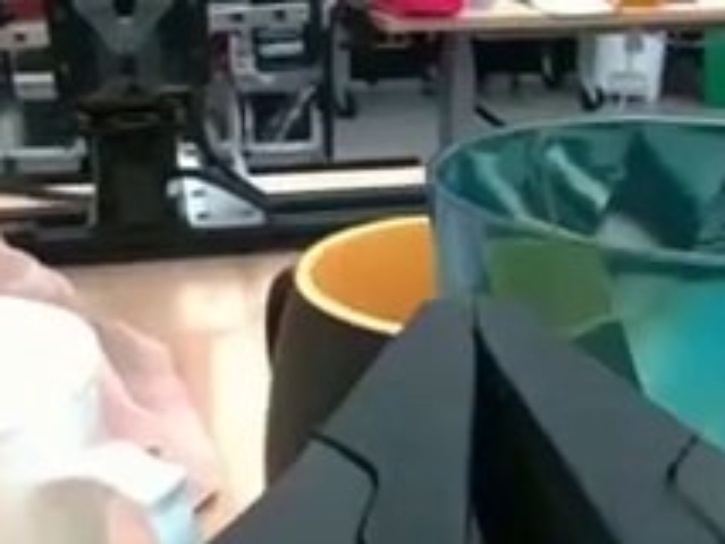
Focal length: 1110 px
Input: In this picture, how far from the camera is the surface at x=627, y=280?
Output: 0.156m
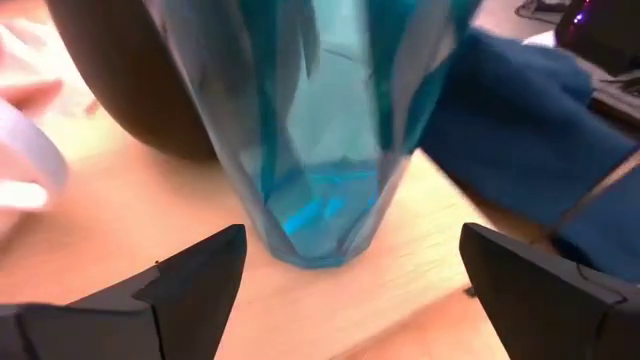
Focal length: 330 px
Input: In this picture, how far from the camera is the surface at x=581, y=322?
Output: 0.062m
